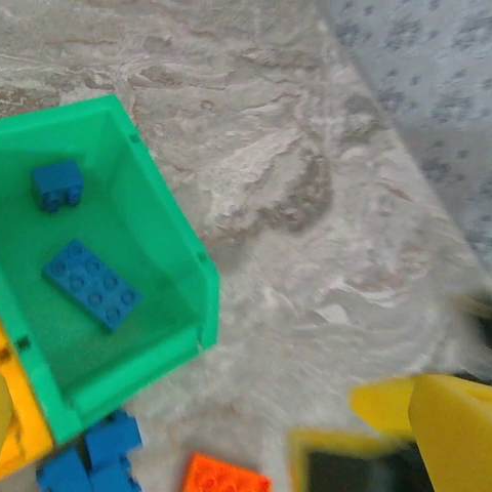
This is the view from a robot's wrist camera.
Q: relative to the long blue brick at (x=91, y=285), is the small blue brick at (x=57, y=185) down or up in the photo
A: up
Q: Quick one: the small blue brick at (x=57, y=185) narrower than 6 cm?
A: yes
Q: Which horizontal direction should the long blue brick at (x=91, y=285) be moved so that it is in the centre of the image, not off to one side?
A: right
